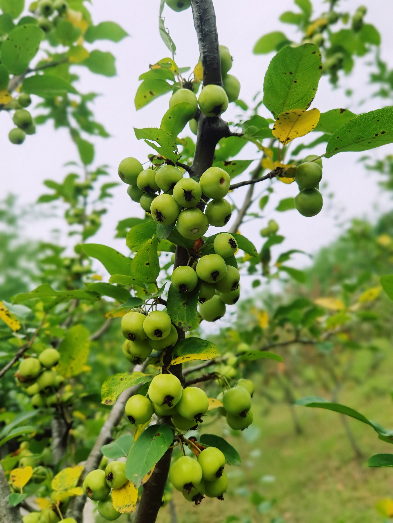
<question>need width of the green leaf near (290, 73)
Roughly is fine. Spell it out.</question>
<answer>Four centimetres.</answer>
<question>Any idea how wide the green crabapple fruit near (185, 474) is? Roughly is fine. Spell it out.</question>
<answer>Three centimetres.</answer>
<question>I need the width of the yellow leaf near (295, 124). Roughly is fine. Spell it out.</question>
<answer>Two centimetres.</answer>
